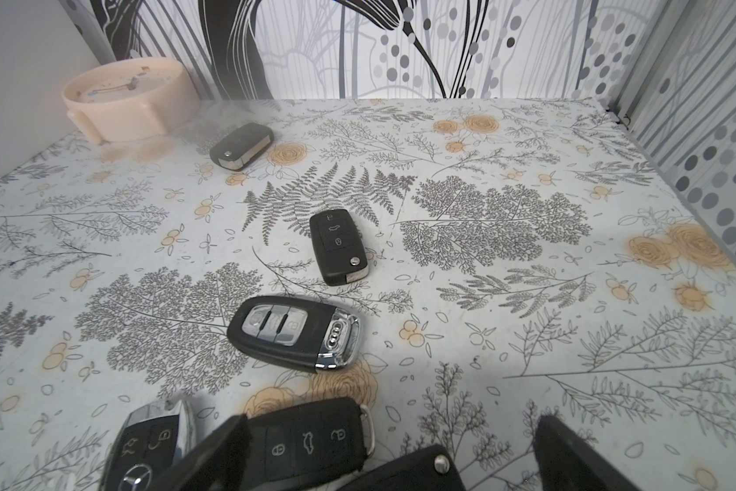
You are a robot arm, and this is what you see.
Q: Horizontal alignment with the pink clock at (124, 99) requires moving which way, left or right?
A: left
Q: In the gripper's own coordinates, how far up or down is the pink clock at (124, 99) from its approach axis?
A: up by 9.3 cm
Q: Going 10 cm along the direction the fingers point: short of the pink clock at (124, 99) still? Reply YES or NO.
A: YES
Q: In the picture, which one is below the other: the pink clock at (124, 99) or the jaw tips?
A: the jaw tips
